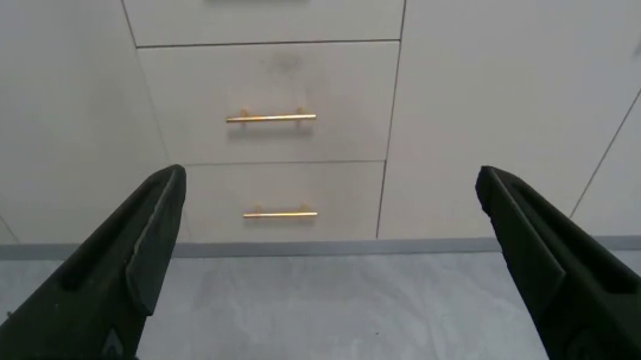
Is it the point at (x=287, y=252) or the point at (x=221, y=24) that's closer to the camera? The point at (x=221, y=24).
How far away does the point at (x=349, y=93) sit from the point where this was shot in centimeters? 63.1cm.
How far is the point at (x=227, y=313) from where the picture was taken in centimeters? 80.0cm.
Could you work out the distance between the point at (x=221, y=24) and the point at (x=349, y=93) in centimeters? 22.1cm.
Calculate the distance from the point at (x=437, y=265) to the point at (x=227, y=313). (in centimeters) 46.9cm.
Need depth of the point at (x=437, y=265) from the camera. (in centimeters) 87.0cm.
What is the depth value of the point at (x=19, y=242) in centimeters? 86.0cm.
